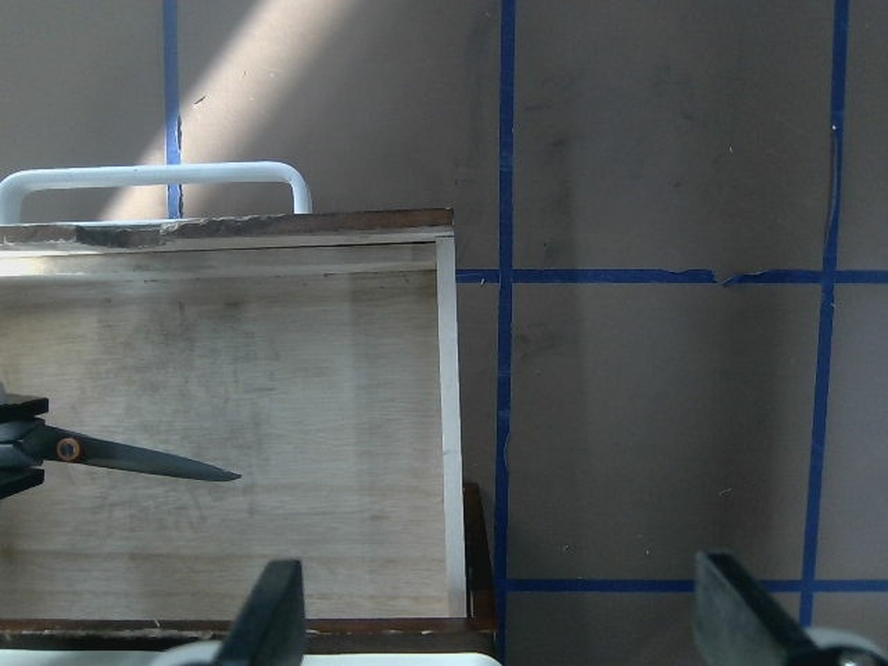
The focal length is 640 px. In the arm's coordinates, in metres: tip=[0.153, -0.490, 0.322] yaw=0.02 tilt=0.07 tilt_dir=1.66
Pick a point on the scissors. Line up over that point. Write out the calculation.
Scissors: at (29, 443)
Where the gripper would land: (469, 398)
Error right in the picture ~ -0.202 m
Error up in the picture ~ 0.009 m, after correcting for the viewing angle (in raw pixels, the point is below the landing spot)
Picture right, in the arm's axes = (cos(yaw), sin(yaw)) = (cos(0.02), sin(0.02)) = (1.000, 0.020)
Picture up, in the arm's axes = (-sin(yaw), cos(yaw)) = (-0.020, 1.000)
Move = error right * picture right + error up * picture up = -0.202 * (1.000, 0.020) + 0.009 * (-0.020, 1.000) = (-0.202, 0.005) m
Target = tip + move = (0.153, -0.490) + (-0.202, 0.005) = (-0.049, -0.485) m
Length of the move = sqrt((-0.202)**2 + 0.005**2) = 0.202 m
Already lined up (within 0.02 m)? 0.202 >= 0.02, so no
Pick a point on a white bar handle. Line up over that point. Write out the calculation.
White bar handle: at (17, 186)
Where the gripper would land: (469, 398)
Error right in the picture ~ -0.234 m
Error up in the picture ~ 0.135 m
Picture right, in the arm's axes = (cos(yaw), sin(yaw)) = (cos(0.02), sin(0.02)) = (1.000, 0.020)
Picture up, in the arm's axes = (-sin(yaw), cos(yaw)) = (-0.020, 1.000)
Move = error right * picture right + error up * picture up = -0.234 * (1.000, 0.020) + 0.135 * (-0.020, 1.000) = (-0.237, 0.130) m
Target = tip + move = (0.153, -0.490) + (-0.237, 0.130) = (-0.084, -0.360) m
Length of the move = sqrt((-0.237)**2 + 0.130**2) = 0.270 m
Already lined up (within 0.02 m)? 0.270 >= 0.02, so no
